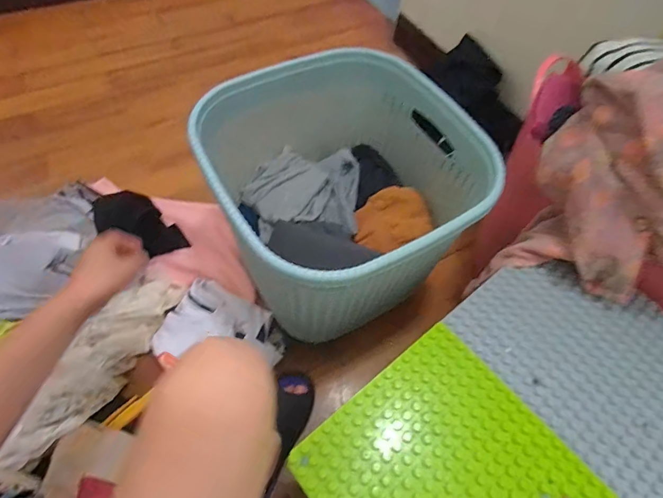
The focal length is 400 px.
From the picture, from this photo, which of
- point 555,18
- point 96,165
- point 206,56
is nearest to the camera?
point 555,18

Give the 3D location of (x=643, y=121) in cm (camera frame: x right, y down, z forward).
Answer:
(33.9, -13.8, 43.5)

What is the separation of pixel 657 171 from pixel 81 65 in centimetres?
141.0

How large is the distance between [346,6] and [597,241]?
1.271 meters

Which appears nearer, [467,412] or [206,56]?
[467,412]

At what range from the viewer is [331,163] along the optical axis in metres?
0.809

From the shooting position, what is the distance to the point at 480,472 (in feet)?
1.438

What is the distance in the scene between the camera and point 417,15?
3.815ft

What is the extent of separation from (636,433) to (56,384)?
0.818 m

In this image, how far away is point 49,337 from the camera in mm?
384

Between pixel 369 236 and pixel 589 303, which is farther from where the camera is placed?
pixel 369 236

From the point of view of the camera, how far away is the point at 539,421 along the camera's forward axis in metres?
0.467

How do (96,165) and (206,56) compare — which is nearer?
(96,165)

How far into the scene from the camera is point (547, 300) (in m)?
0.555

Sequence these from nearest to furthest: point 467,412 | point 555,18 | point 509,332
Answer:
point 467,412, point 509,332, point 555,18

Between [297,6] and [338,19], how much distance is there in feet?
0.511

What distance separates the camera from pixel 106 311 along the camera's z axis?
75.6cm

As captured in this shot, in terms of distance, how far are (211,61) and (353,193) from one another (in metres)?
0.767

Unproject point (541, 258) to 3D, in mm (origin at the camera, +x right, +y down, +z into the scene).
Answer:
(299, 14, 569)

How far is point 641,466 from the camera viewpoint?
450 millimetres

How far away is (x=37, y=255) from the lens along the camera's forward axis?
0.720m

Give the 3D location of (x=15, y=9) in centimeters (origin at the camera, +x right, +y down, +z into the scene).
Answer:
(-101.0, -76.4, 128.1)

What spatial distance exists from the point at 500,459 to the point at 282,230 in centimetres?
49.1
